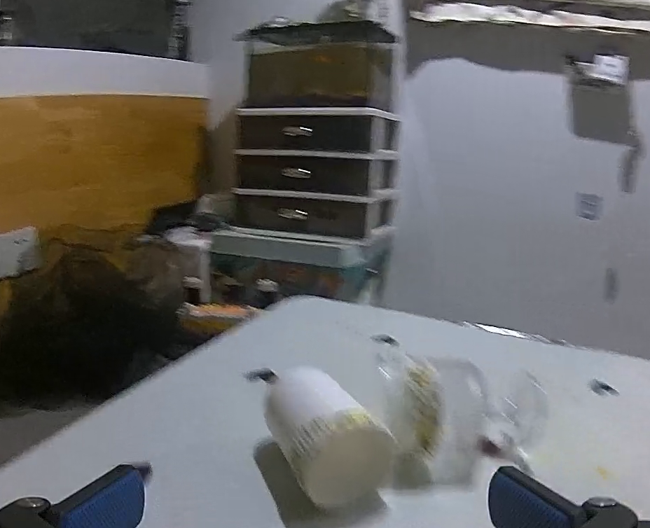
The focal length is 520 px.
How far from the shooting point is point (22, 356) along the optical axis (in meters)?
0.760

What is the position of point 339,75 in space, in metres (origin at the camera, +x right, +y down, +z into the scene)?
(0.030, -0.391, 1.030)

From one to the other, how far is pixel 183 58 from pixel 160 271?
2.092 feet

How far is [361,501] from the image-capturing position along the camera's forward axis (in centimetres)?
30.4

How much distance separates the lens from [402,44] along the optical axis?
1.132 metres

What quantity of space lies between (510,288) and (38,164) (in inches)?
40.76

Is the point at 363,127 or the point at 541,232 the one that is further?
the point at 541,232

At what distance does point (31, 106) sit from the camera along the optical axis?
86.3cm

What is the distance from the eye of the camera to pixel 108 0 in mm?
1072

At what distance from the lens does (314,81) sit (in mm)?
1057

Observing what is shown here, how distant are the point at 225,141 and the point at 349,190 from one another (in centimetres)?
48.5

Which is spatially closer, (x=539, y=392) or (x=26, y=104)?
(x=539, y=392)

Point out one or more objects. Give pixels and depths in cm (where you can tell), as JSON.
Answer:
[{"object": "clear glass", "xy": [440, 411]}, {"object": "white cup", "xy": [328, 445], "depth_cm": 27.9}, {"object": "table", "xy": [632, 419], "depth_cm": 40.5}]

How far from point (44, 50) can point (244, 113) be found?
44.9cm

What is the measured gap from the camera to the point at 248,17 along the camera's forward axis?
4.145ft

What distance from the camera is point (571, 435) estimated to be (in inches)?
15.06

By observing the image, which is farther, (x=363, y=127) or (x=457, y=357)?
(x=363, y=127)

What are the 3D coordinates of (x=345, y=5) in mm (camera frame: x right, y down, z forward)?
(47, -586, 1077)
